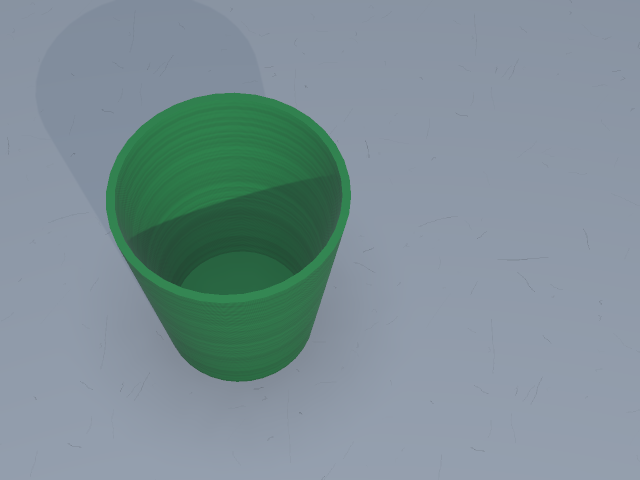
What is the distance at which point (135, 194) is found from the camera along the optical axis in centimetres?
51.0

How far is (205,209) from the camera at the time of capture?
1.815 ft

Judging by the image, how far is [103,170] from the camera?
1.980ft

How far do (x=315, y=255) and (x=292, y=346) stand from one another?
3.6cm

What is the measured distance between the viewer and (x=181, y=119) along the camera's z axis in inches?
20.04

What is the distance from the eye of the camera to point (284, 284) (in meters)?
0.471

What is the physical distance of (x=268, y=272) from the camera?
57.5 cm

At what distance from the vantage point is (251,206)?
55.6cm

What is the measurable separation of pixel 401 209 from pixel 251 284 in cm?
7.3

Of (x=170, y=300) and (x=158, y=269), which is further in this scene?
(x=158, y=269)

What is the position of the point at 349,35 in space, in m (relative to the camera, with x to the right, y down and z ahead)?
(0.013, -0.093, 0.639)

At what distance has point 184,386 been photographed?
55.5 cm

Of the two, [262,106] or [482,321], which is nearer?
[262,106]

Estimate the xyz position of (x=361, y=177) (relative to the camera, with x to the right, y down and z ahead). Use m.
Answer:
(0.018, -0.027, 0.602)

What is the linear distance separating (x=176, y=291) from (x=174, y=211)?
7.8 cm

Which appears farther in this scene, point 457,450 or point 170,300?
point 457,450

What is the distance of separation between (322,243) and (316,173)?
29mm
